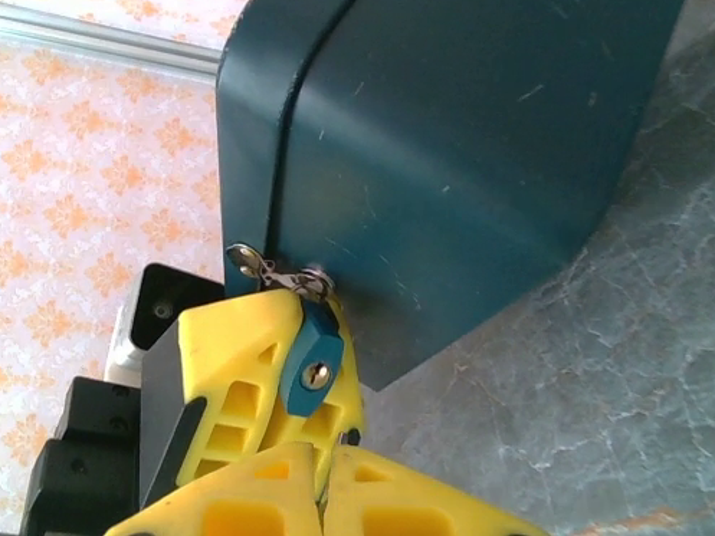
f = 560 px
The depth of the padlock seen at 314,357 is 146 mm.
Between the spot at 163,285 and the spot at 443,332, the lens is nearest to the spot at 443,332.
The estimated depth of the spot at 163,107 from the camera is 803 mm.
